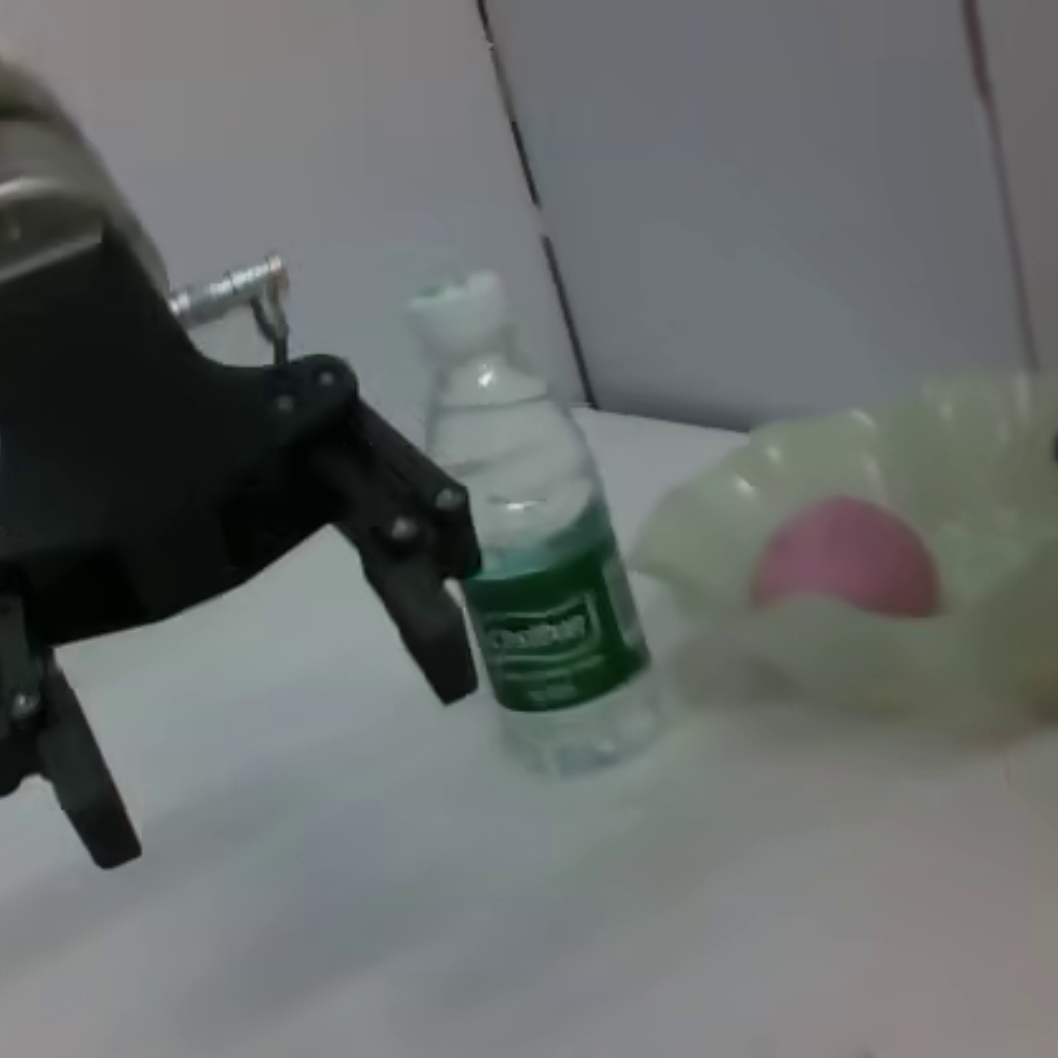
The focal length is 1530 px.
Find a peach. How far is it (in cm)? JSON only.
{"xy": [839, 553], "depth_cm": 55.0}
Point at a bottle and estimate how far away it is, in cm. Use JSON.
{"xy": [535, 570], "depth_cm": 51.9}
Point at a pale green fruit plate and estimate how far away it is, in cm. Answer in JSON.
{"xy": [968, 469], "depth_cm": 62.6}
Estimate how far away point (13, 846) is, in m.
0.655
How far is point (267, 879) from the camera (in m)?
0.556
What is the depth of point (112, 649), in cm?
85.2
